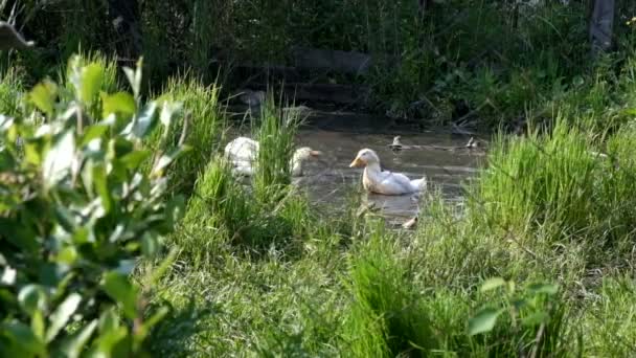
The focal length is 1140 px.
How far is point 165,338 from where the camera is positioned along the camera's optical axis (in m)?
2.75

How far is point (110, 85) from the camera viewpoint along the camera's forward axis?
779 centimetres

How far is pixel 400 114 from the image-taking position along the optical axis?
11.4 metres

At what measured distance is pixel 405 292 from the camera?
3910 millimetres

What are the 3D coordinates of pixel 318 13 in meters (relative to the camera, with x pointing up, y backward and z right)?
(1.87, -12.84, 0.01)

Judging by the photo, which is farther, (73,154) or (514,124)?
(514,124)

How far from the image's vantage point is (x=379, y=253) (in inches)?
167

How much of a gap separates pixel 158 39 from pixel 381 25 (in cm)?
233

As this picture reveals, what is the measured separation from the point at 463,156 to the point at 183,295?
5.67 meters

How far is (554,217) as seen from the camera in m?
5.89

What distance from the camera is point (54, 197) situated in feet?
7.15

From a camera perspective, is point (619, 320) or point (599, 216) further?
point (599, 216)

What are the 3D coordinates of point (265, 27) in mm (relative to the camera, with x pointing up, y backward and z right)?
(1605, -12102, -561)

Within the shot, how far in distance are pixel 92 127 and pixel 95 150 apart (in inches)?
6.6

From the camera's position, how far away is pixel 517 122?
9859 millimetres

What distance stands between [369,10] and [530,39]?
1.74 meters

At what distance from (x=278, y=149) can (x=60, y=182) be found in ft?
14.9

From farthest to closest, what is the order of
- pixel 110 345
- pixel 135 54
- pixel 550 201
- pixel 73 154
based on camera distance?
pixel 135 54 > pixel 550 201 > pixel 73 154 > pixel 110 345

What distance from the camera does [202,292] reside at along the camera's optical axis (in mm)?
5012

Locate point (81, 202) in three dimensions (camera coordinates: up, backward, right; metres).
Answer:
(-0.05, -2.19, -0.46)

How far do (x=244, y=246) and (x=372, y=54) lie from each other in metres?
6.50

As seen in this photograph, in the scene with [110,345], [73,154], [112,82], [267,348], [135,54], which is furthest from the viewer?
[135,54]

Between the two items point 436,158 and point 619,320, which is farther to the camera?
point 436,158
